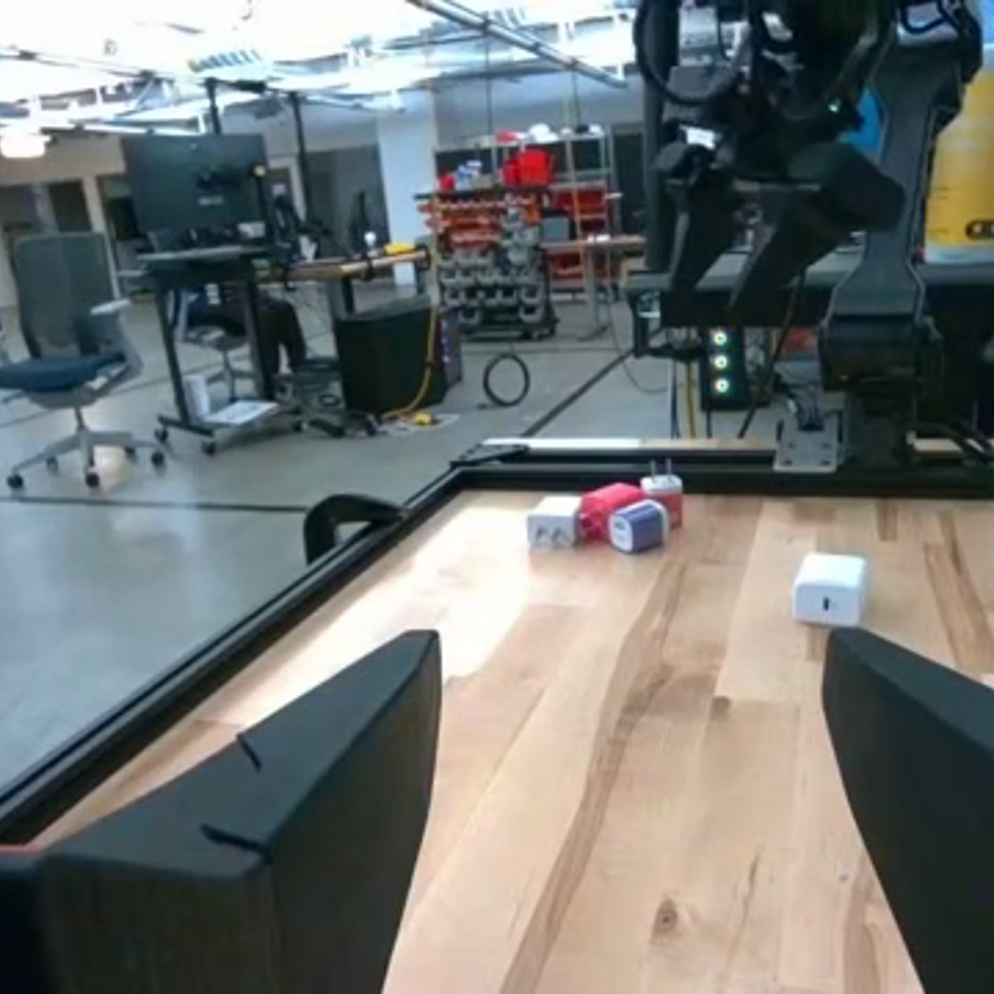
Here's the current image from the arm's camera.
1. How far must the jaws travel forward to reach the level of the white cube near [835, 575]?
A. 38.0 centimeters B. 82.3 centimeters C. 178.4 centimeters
A
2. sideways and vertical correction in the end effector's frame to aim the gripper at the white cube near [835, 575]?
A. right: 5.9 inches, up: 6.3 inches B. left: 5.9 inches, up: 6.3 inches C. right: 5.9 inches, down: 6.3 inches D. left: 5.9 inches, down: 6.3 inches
C
